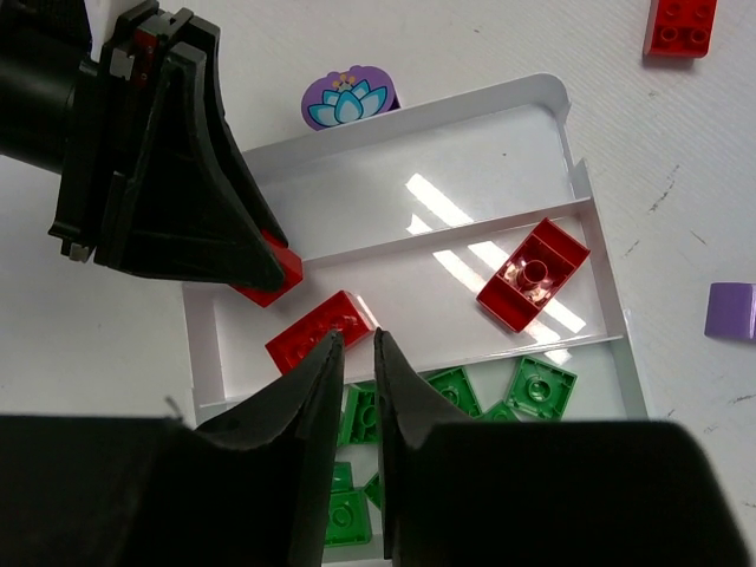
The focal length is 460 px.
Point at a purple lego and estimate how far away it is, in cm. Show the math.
Pixel: (732, 310)
Opposite edges: (730, 282), (730, 340)
Size in the image = 340 - 282 = 58 px
Real size ≈ 3.4 cm
Depth = focal length · real size / size in the image = 460 · 3.4 / 58 = 27.0 cm
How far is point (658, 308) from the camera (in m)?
0.282
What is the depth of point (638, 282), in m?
0.285
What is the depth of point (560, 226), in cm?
29.3
